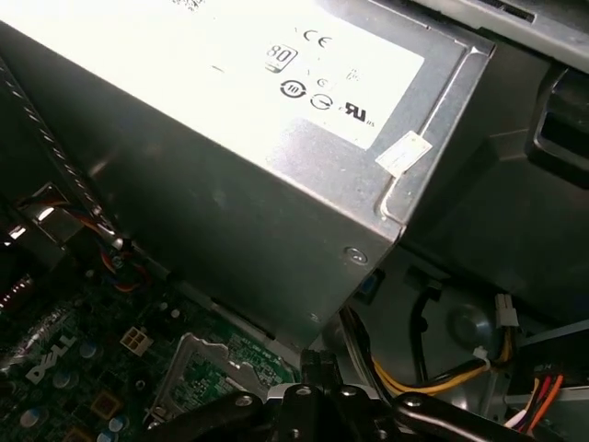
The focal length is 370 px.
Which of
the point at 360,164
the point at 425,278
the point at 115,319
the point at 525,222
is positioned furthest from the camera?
the point at 425,278

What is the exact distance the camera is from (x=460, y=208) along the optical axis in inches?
7.62

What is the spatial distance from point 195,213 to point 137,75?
0.165 feet

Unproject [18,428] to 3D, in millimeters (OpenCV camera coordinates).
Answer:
(-130, 96, 170)

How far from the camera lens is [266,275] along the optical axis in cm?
13.8

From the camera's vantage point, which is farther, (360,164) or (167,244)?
(167,244)

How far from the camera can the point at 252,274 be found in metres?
0.15

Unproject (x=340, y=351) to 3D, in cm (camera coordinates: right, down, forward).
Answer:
(2.7, 7.4, 21.3)

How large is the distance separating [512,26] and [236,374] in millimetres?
189

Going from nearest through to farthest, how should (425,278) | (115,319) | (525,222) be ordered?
(525,222), (115,319), (425,278)

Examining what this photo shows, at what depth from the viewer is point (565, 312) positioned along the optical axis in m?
0.21

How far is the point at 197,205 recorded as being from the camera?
0.12 m

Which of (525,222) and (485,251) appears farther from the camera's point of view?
(485,251)

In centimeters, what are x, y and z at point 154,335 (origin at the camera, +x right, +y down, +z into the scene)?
(-7.6, 5.9, 19.6)

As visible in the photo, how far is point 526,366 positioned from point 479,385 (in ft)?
0.09

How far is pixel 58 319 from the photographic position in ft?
0.64

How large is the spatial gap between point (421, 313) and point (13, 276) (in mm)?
215

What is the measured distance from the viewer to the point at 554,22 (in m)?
0.11

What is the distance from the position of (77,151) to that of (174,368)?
11.6cm

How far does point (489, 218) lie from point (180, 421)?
0.558 ft

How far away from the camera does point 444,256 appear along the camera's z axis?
23.1 centimetres

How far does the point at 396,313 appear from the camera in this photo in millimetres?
228

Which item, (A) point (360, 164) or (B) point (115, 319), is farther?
(B) point (115, 319)
